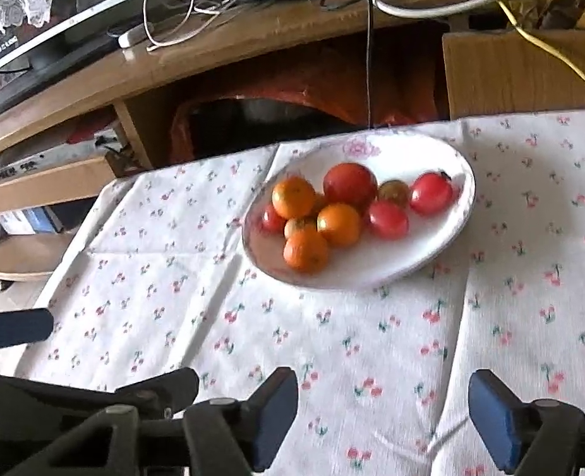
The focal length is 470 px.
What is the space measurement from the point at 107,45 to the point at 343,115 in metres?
0.47

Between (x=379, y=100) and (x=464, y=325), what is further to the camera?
(x=379, y=100)

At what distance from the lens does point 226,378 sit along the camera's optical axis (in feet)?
1.04

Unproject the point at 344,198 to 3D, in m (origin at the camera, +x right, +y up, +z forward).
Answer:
(0.039, 0.030, 0.356)

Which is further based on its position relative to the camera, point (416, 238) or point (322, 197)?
point (322, 197)

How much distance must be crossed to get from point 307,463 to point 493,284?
0.17m

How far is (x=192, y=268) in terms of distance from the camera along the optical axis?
0.41 m

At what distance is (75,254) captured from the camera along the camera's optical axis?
0.50m

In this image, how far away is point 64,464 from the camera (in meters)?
0.07

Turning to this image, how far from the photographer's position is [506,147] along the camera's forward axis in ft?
1.25

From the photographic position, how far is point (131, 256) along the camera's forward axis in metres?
0.46

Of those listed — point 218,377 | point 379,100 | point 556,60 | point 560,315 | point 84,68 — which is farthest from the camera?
point 84,68

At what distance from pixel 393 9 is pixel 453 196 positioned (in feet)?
0.67

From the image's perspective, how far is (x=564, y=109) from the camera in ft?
1.28

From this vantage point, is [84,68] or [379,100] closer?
[379,100]

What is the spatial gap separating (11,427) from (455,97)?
43.8cm

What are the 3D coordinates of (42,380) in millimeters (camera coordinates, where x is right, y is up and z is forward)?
(-237, -123, 379)

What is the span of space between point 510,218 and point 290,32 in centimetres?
28.7

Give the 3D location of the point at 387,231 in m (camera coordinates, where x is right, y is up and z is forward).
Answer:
(0.068, 0.005, 0.334)

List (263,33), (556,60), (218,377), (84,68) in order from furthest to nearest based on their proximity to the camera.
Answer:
(84,68) → (263,33) → (556,60) → (218,377)

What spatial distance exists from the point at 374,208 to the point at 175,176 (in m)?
0.29

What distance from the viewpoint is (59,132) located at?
68.0cm

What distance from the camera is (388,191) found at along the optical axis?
35.0 cm
